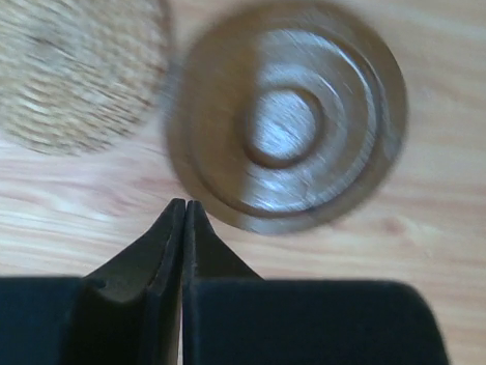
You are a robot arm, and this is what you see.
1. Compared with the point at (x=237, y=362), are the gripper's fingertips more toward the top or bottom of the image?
top
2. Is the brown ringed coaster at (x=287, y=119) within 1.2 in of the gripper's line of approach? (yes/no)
no
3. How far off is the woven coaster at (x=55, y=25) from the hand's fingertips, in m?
0.101 m
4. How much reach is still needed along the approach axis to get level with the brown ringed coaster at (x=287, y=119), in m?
0.049 m
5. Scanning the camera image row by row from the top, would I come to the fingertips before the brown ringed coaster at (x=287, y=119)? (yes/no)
no
